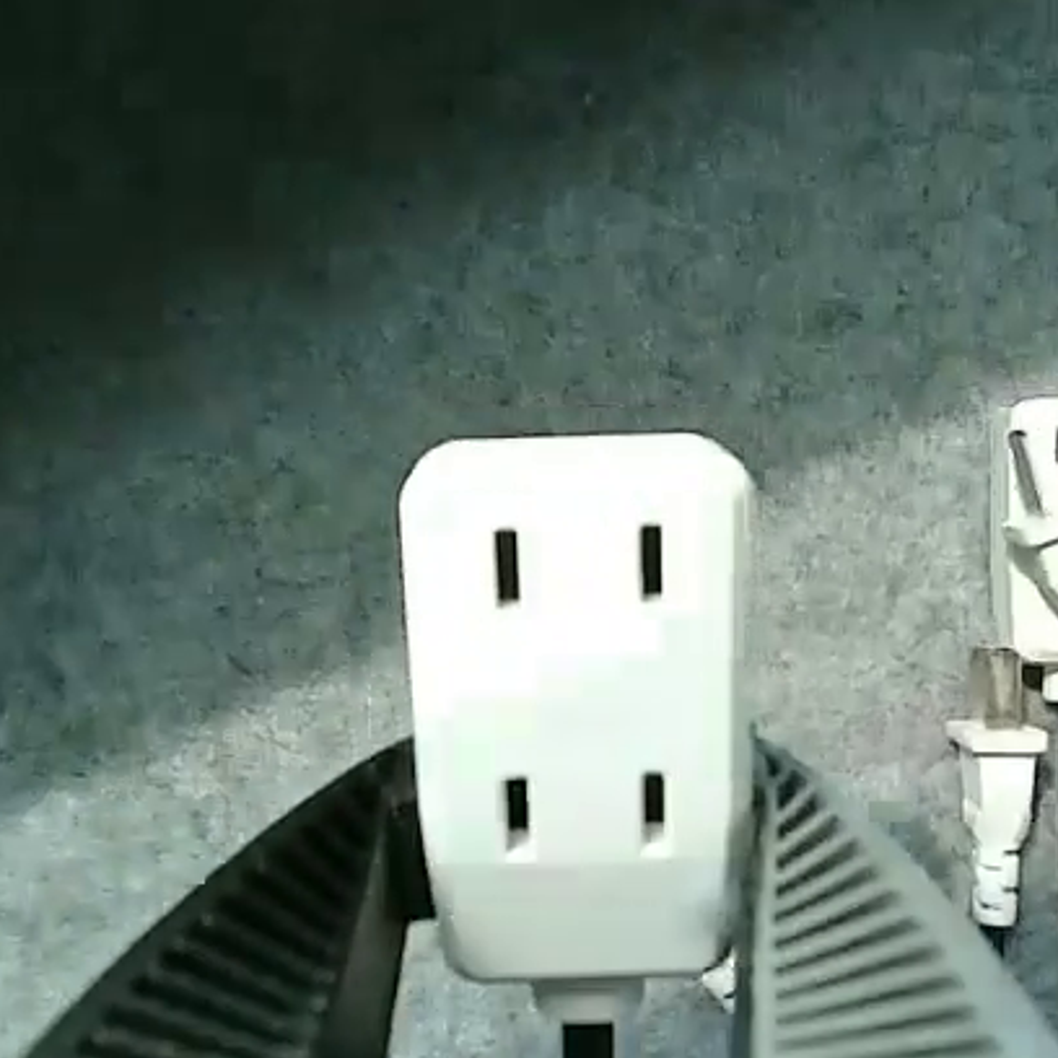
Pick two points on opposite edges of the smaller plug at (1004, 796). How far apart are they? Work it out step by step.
True span ≈ 4.8 cm
Edge pixels: (985, 648), (1018, 898)
Apparent span = √((1018 - 985)² + (898 - 648)²) = 252 px
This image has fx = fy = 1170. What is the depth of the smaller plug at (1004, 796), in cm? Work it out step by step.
Distance from the camera = focal length · true span / apparent span = 1170 · 4.8 / 252 = 22.3 cm
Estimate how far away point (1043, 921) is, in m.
0.224
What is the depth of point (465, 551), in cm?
10.7
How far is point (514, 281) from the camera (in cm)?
24.4
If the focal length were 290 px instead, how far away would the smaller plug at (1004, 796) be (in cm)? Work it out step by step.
Distance from the camera = focal length · true span / apparent span = 290 · 4.8 / 252 = 5.5 cm
